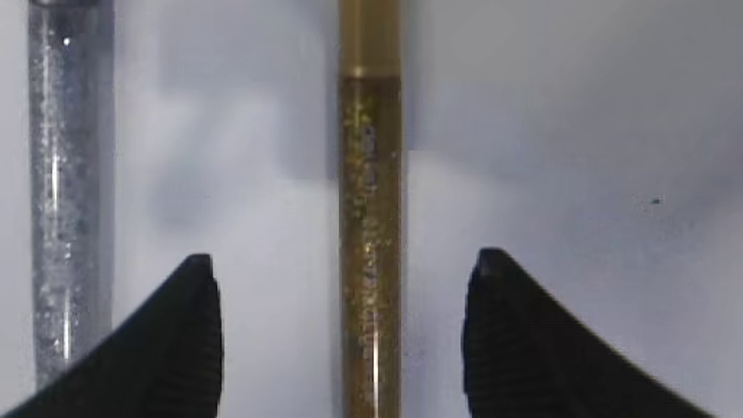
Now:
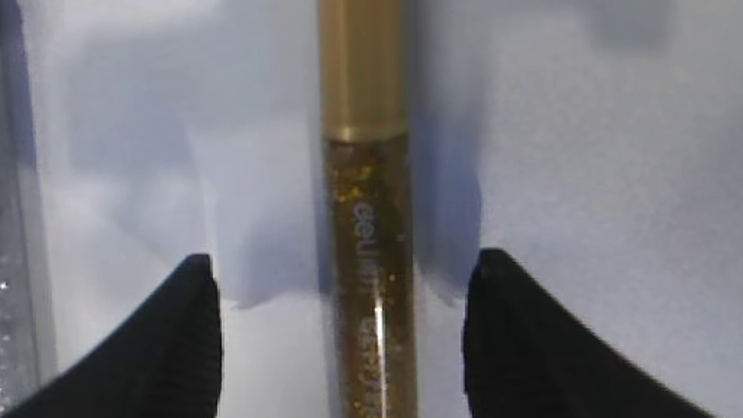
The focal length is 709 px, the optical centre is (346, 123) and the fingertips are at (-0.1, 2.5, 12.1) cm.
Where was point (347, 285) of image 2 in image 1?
[352, 191]
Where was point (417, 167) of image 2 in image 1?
[408, 102]
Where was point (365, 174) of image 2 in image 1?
[369, 102]
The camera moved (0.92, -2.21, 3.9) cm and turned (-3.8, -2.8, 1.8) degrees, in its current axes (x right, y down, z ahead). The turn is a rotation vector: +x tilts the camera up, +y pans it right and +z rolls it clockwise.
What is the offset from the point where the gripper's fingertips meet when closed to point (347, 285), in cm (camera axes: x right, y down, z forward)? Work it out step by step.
In image 1: (352, 191)
Lens distortion: small
With the camera's turn undone = (352, 191) rotated by (3.8, 2.8, -1.8) degrees = (388, 143)
Parallax in y = 143 - 285 = -142 px
Pixels from centre = 143 - 123 = 20 px
Depth = (focal length * move down - pixels from centre * move ahead) / parallax = (709 * (-2.21) - 20 * 3.9) / (-142) = (-1566.89 - 78) / (-142) = -1644.89 / (-142) = 11.6 cm
Right of the camera = (x - centre x) * depth / focal length = (347 - 346) * 11.6 / 709 = 0.0 cm
Down from the camera = (y - centre y) * depth / focal length = (285 - 123) * 11.6 / 709 = 2.7 cm
From the fingertips = (right, down, depth) - fingertips = (0.0, 2.7, 11.6) - (-0.1, 2.5, 12.1) = (0.1, 0.2, -0.5) cm
If I closed now, would that point be between the fingertips? yes
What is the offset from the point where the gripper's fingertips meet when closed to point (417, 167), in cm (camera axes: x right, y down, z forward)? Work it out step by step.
In image 1: (408, 102)
Lens distortion: small
With the camera's turn undone = (408, 102) rotated by (3.8, 2.8, -1.8) degrees = (442, 52)
Parallax in y = 52 - 167 = -115 px
Pixels from centre = 52 - 123 = -71 px
Depth = (focal length * move down - pixels from centre * move ahead) / parallax = (709 * (-2.21) - (-71) * 3.9) / (-115) = (-1566.89 - (-276.9)) / (-115) = -1289.99 / (-115) = 11.2 cm
Right of the camera = (x - centre x) * depth / focal length = (417 - 346) * 11.2 / 709 = 1.1 cm
Down from the camera = (y - centre y) * depth / focal length = (167 - 123) * 11.2 / 709 = 0.7 cm
From the fingertips = (right, down, depth) - fingertips = (1.1, 0.7, 11.2) - (-0.1, 2.5, 12.1) = (1.2, -1.8, -0.9) cm
If I closed now, would that point be between the fingertips? no
